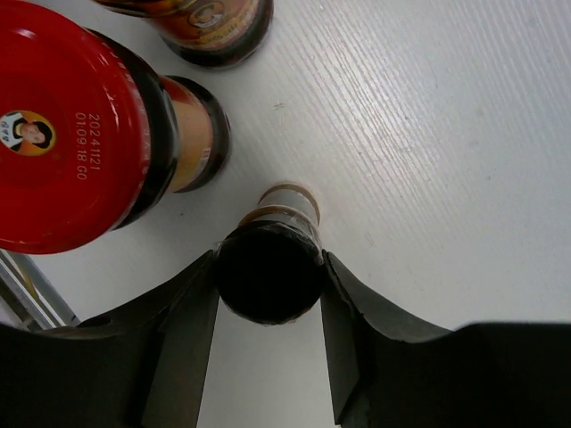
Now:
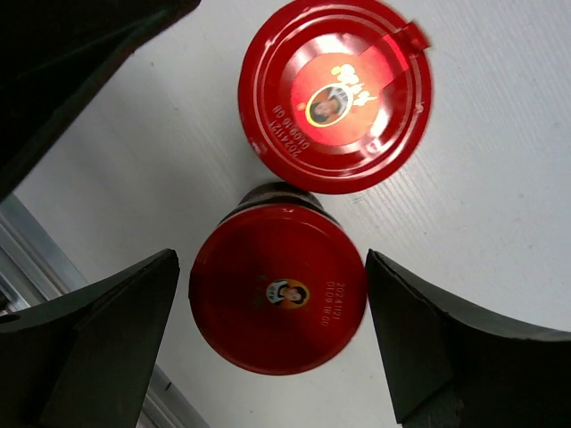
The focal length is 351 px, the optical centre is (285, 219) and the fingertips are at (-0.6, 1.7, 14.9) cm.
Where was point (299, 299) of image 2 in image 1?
[43, 141]
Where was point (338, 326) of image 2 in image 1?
[103, 181]
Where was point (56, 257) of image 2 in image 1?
out of view
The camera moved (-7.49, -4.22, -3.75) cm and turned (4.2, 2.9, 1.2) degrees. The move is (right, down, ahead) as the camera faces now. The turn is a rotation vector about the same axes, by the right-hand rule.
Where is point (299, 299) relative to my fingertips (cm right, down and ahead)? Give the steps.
Same point in image 1: (43, 141)
Lens distortion: small
Corrected for the turn = (43, 141) rotated by (-4.2, -2.9, -1.2) degrees = (18, 171)
Parallax in x = 18 - 299 = -281 px
Pixels from centre = 18 - 285 = -267 px
Depth = (focal length * move right - pixels from centre * move ahead) / parallax = (351 * (-7.49) - (-267) * (-3.75)) / (-281) = (-2628.99 - 1001.25) / (-281) = -3630.24 / (-281) = 12.9 cm
Right of the camera = (x - centre x) * depth / focal length = (299 - 285) * 12.9 / 351 = 0.5 cm
Down from the camera = (y - centre y) * depth / focal length = (299 - 219) * 12.9 / 351 = 2.9 cm
Offset = (right, down, depth) - fingertips = (0.5, 2.9, 12.9) - (-0.6, 1.7, 14.9) = (1.1, 1.2, -2.0) cm
Between the fingers? yes
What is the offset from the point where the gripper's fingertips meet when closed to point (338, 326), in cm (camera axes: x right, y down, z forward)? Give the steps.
Same point in image 1: (103, 181)
Lens distortion: small
Corrected for the turn = (103, 181) rotated by (-4.2, -2.9, -1.2) degrees = (80, 210)
Parallax in x = 80 - 338 = -258 px
Pixels from centre = 80 - 285 = -205 px
Depth = (focal length * move right - pixels from centre * move ahead) / parallax = (351 * (-7.49) - (-205) * (-3.75)) / (-258) = (-2628.99 - 768.75) / (-258) = -3397.74 / (-258) = 13.2 cm
Right of the camera = (x - centre x) * depth / focal length = (338 - 285) * 13.2 / 351 = 2.0 cm
Down from the camera = (y - centre y) * depth / focal length = (326 - 219) * 13.2 / 351 = 4.0 cm
Offset = (right, down, depth) - fingertips = (2.0, 4.0, 13.2) - (-0.6, 1.7, 14.9) = (2.6, 2.3, -1.7) cm
Between the fingers? maybe
